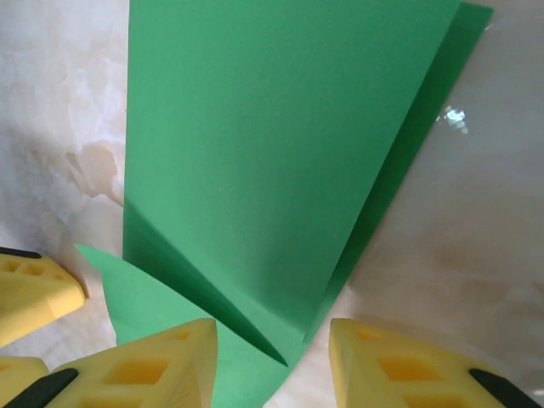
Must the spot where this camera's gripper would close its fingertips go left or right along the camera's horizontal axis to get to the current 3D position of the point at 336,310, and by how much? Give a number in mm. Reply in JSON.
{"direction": "right", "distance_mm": 19}

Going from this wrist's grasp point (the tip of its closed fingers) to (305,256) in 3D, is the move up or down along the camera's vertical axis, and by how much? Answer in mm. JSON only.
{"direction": "up", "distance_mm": 21}

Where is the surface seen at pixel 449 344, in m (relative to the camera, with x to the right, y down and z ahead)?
(0.045, 0.035, 0.085)

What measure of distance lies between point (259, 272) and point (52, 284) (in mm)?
135

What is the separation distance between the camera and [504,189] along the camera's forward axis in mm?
69

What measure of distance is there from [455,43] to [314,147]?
0.125 ft

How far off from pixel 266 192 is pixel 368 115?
1.47 inches

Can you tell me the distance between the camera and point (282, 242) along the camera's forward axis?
0.10 meters

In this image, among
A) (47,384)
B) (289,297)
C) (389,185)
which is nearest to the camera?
(47,384)

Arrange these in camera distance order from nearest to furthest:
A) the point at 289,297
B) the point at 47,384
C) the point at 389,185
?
the point at 47,384 → the point at 389,185 → the point at 289,297

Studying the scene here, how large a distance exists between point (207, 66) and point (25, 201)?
0.17 meters

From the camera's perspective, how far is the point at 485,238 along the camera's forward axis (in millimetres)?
73

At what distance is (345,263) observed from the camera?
0.307ft

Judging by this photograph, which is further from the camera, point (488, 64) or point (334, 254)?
point (334, 254)

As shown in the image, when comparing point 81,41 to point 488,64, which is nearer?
point 488,64

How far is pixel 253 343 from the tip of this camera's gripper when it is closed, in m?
0.04

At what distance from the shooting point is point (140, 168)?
130mm

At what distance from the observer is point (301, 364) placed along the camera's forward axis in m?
0.12

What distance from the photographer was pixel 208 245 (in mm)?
121

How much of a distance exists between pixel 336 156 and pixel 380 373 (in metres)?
0.05

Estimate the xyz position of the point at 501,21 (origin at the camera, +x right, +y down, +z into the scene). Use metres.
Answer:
(0.042, -0.034, 0.061)

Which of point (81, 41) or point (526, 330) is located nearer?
point (526, 330)

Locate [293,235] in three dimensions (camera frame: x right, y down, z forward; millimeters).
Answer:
(6, 8, 101)

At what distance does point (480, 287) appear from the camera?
77 mm

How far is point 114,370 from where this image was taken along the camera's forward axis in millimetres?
66

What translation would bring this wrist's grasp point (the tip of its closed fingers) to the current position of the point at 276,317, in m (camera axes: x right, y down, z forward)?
(0.001, 0.002, 0.021)
